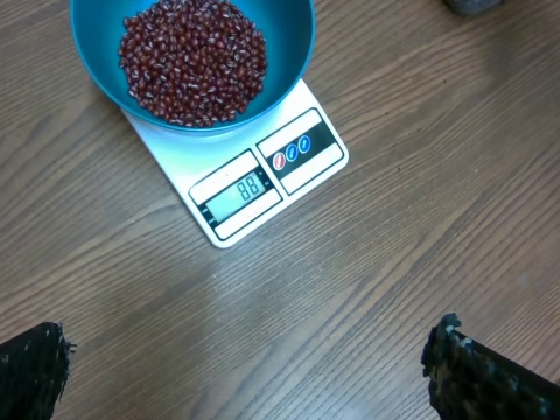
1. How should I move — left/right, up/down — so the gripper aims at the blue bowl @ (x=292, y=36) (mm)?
31 mm to the right, 64 mm up
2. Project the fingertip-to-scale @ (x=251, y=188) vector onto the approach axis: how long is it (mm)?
roughly 240 mm
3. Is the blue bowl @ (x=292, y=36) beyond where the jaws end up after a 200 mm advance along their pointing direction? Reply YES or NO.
YES
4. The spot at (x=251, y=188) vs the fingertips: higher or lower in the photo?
higher
